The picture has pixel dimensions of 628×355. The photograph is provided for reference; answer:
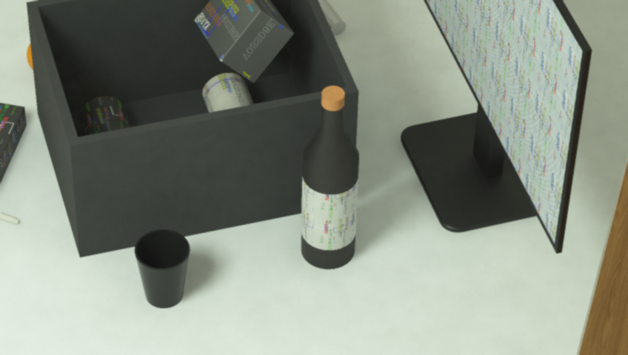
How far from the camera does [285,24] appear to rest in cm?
302.4

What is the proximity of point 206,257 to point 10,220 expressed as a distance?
28.5 cm

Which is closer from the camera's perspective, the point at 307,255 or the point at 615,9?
the point at 307,255

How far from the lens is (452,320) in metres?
2.943

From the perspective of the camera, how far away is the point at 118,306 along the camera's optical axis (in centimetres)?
295.0

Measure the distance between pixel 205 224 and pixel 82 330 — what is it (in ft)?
0.803

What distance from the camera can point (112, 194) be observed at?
115.77 inches

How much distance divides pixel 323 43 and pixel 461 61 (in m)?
0.207

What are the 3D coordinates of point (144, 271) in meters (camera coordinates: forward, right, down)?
(2.891, -0.227, 0.125)

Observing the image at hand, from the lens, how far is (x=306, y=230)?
297.1cm

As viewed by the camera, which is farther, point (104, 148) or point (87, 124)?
point (87, 124)

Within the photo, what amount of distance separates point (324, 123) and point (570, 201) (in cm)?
45.6

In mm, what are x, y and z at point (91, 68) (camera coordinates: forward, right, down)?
(3160, -326, -160)

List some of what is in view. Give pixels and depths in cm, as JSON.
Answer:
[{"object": "cup", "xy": [163, 266], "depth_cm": 296.5}, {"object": "bottle", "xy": [329, 188], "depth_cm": 288.9}]

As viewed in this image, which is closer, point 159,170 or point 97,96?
point 159,170

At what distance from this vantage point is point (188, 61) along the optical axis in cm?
320.6

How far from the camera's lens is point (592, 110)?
10.627 feet

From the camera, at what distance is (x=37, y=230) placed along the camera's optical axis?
3.046 metres
